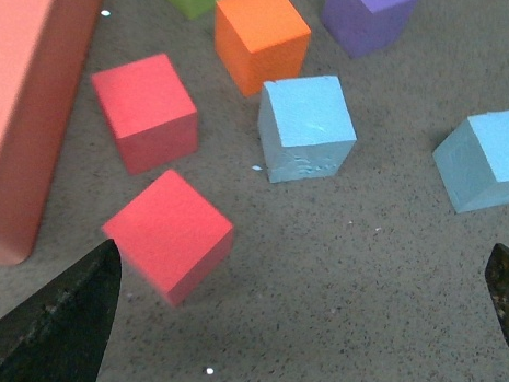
> Along the approach direction, how far must the gripper still advance to reach the blue block at (496, 157)? Reply in plain English.
The forward offset of the blue block at (496, 157) from the gripper's fingertips along the gripper's pointing direction is 8.3 inches.
> Along the approach direction, how far must the gripper still advance to reach the purple cube at (370, 2)? Reply in plain English.
The forward offset of the purple cube at (370, 2) from the gripper's fingertips along the gripper's pointing direction is 13.0 inches.
> Should the hand be moved left or right to match up with the purple cube at (370, 2)? Reply in plain English.
To line up with the purple cube at (370, 2), the gripper must shift right.
> Quick one: lateral offset from the jaws to the blue block at (496, 157)? Reply in plain English.
In the left-right direction, the blue block at (496, 157) is displaced from the claw by 6.6 inches to the right.
